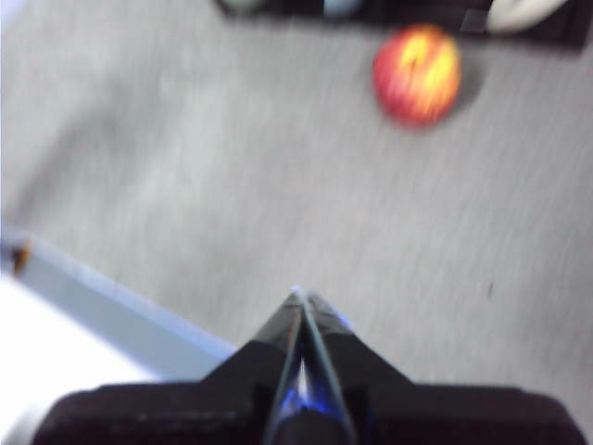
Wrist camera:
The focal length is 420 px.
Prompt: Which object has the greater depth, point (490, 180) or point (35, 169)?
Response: point (35, 169)

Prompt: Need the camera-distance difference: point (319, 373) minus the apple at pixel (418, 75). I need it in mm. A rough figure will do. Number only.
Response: -235

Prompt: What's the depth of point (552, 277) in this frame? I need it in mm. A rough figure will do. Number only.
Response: 300

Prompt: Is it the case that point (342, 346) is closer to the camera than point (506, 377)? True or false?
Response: True.

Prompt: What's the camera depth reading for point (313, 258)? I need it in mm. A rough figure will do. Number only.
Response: 369

